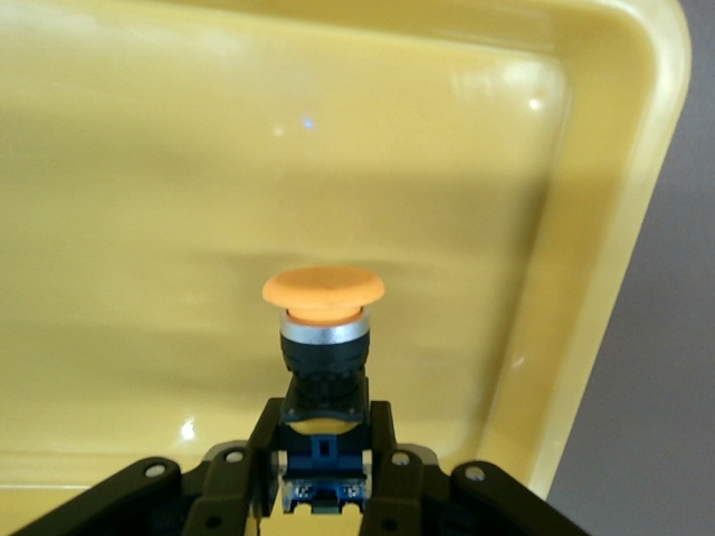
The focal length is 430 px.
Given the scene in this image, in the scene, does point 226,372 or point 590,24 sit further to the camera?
point 226,372

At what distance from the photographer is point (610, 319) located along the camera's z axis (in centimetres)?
20.3

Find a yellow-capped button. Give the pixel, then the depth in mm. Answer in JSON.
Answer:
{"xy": [324, 319], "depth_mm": 137}

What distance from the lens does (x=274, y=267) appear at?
181mm

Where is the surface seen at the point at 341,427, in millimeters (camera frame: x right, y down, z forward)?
(-6, 49, 134)

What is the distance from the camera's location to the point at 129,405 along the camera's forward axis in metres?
0.20

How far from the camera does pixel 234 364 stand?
19.5 cm

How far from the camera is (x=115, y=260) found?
174 mm

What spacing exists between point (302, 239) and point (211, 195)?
3.9 centimetres

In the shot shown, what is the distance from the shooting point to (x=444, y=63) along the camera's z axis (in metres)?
0.16

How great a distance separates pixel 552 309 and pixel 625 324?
53 millimetres

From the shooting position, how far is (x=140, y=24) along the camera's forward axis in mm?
146

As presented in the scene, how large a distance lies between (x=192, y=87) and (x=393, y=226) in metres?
0.09

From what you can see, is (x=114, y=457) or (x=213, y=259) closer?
(x=213, y=259)

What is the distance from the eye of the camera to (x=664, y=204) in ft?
0.60

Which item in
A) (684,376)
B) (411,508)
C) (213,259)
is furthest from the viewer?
(684,376)

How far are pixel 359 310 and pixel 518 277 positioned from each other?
0.09 metres

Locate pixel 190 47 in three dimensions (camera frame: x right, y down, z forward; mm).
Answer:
(-59, -78, 149)
